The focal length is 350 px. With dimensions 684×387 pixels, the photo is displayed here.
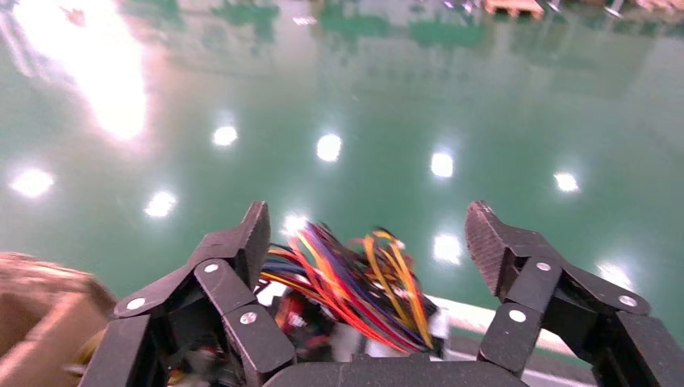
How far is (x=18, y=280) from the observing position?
11.75 inches
